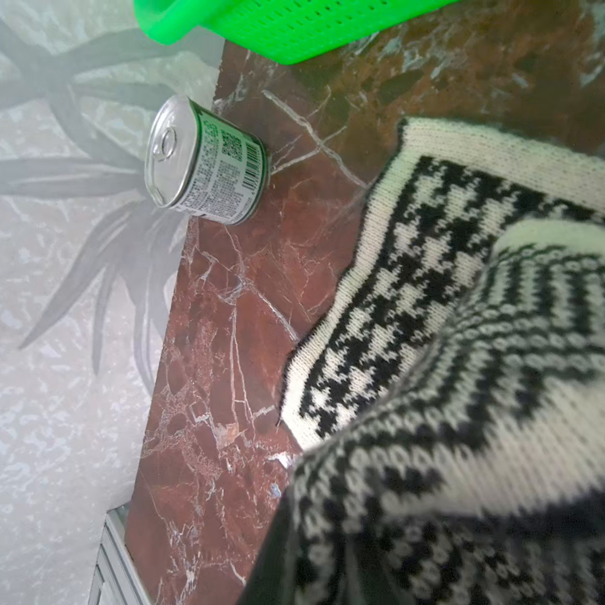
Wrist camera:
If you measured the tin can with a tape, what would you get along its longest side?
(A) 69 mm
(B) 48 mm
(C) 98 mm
(C) 98 mm

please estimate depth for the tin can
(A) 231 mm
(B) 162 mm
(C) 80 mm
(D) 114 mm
(A) 231 mm

